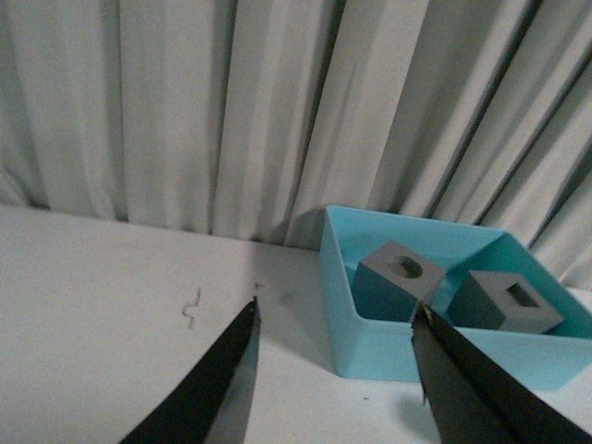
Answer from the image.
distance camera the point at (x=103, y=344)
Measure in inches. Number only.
16.2
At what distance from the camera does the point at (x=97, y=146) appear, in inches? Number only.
20.5
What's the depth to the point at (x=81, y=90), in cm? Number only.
47.1
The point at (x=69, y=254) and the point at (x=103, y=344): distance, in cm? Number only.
17.5
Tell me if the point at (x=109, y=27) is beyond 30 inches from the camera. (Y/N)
N
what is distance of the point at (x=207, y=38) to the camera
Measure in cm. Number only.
44.4
